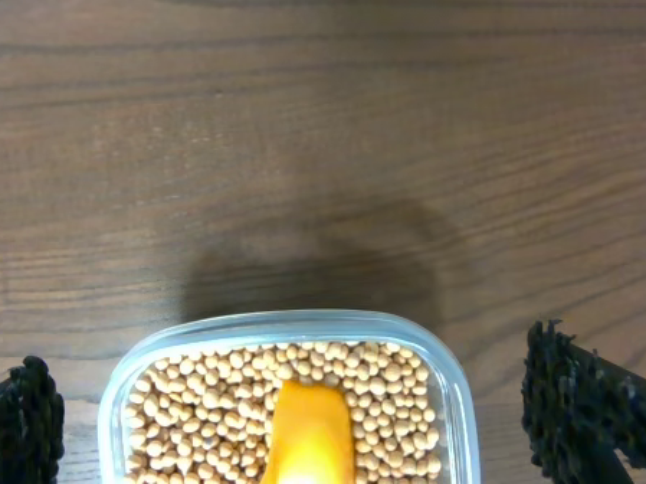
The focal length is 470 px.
How far is the yellow scoop at x=312, y=460 from me, looking through this camera? No need to be exact. Reply in plain English.
Answer:
The range from the camera to the yellow scoop at x=312, y=460 is 18 cm.
left/right + up/down from the gripper axis to the yellow scoop at x=312, y=460
No need to be exact. Reply in plain English.
Answer:
To center the yellow scoop at x=312, y=460 on the tool axis, the gripper moves 1 cm to the right and 9 cm down.
